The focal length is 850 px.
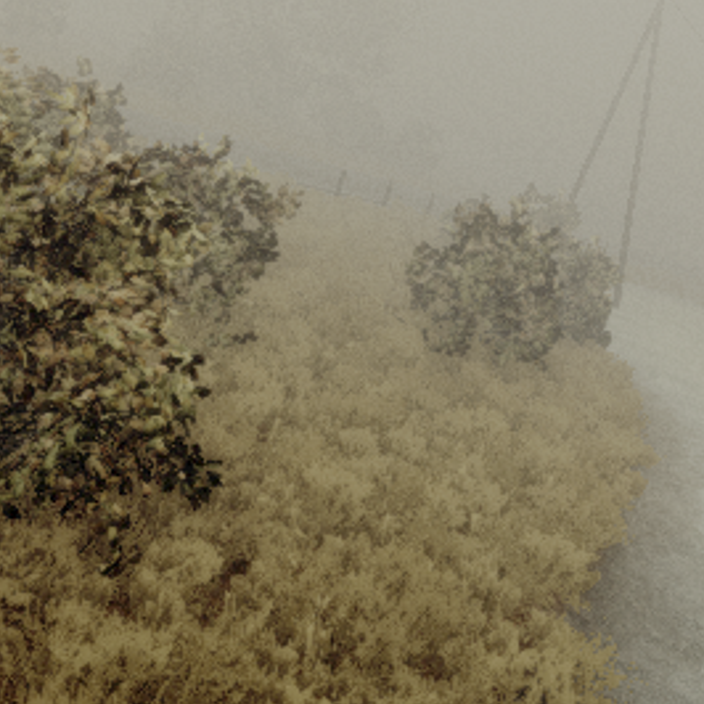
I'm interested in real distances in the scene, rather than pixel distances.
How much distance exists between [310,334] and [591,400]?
5171mm

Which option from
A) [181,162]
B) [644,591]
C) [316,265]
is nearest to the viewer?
[644,591]

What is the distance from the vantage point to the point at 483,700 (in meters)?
6.17

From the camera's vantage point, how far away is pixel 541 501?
30.2 ft

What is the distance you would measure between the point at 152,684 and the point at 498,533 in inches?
163

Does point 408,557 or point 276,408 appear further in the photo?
point 276,408

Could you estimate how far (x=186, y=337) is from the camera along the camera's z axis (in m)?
10.9

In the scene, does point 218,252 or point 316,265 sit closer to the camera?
point 218,252

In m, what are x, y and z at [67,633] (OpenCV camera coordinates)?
(-1.55, 1.55, 5.21)

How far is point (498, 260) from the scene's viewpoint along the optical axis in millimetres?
13897

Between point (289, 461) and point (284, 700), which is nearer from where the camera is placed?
point (284, 700)

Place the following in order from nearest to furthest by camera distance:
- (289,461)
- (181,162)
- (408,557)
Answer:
(408,557) → (289,461) → (181,162)

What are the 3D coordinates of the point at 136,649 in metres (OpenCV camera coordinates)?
(-1.14, 1.60, 5.05)

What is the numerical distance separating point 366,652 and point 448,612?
82 centimetres

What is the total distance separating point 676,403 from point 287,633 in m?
14.4

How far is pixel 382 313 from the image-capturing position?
14.7 meters

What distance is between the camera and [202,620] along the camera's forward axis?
6.46m

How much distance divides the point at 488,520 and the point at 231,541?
8.52ft

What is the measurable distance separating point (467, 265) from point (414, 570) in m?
7.37

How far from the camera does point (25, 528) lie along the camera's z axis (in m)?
6.21

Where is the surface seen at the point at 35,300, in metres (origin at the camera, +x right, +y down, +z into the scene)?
(-1.90, -0.35, 5.51)
